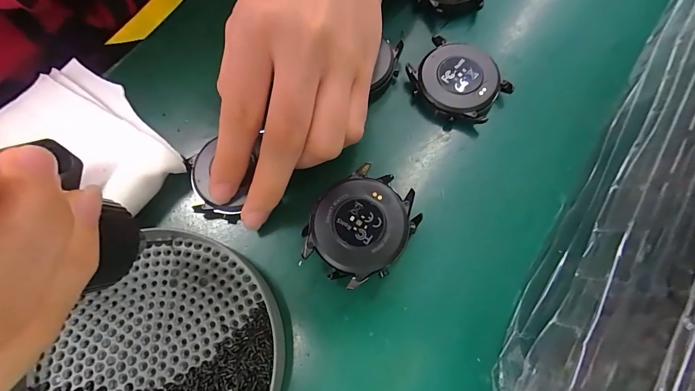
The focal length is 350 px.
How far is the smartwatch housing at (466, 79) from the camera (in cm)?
19.1
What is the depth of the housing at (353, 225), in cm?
16.2
